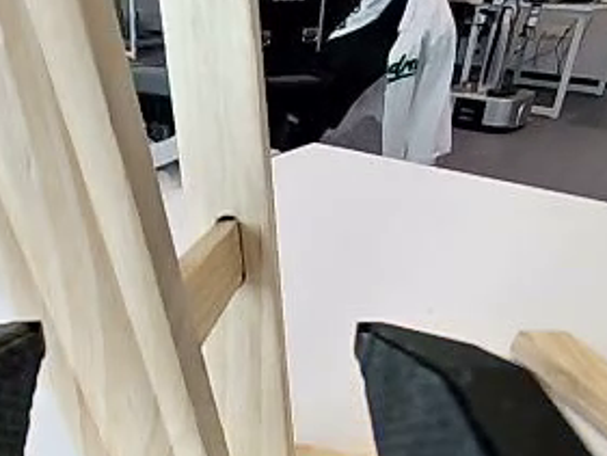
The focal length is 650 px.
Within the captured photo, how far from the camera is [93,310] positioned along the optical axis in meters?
0.126

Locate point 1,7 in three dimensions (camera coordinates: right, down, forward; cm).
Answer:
(-4.5, -3.3, 9.6)

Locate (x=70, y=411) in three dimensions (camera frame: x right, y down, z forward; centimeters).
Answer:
(-5.6, 4.4, 14.7)

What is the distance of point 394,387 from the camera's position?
8.8cm

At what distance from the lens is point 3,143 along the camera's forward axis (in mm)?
107

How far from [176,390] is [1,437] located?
6.5 centimetres

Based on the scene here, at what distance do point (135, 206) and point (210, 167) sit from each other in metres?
0.145

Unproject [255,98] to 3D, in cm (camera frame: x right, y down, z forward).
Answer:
(-1.8, -4.8, 24.9)

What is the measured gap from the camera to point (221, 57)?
0.815 ft

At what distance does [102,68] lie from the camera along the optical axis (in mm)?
103

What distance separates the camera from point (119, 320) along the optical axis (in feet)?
0.422

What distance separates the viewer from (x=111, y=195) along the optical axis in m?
0.113

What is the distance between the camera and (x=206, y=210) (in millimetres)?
263

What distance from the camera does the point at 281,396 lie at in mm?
278
